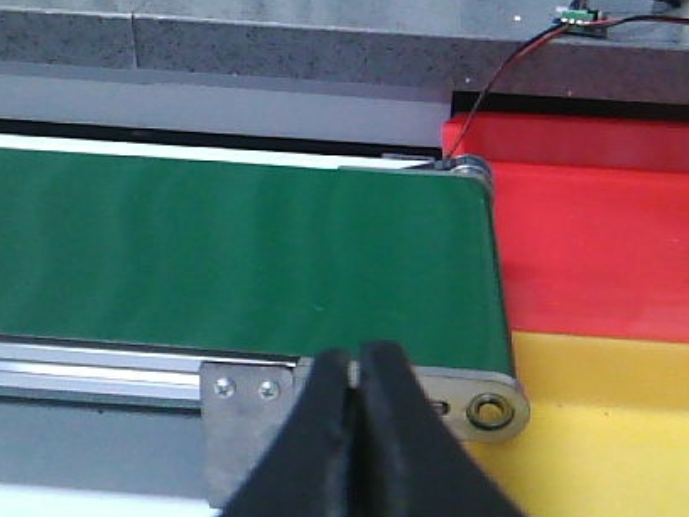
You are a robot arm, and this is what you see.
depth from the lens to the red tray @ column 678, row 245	0.50 metres
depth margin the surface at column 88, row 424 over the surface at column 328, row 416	0.27 metres
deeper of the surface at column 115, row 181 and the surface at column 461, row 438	the surface at column 115, row 181
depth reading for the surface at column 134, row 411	0.37 metres
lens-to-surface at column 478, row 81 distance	0.55 metres
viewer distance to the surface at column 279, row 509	0.08 metres
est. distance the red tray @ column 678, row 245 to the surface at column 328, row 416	0.45 metres
